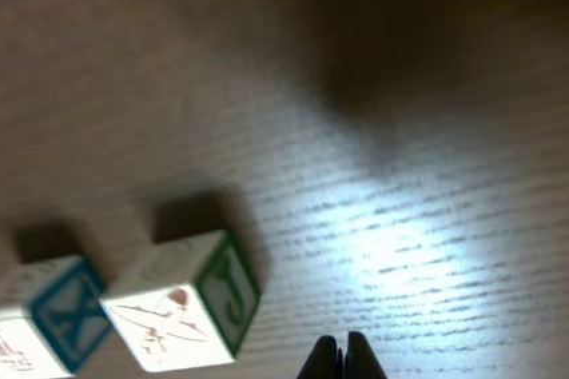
<question>Could you tell me the width of the block at (x=182, y=300)? Tell me briefly.</question>
<answer>I'd estimate 43mm.</answer>
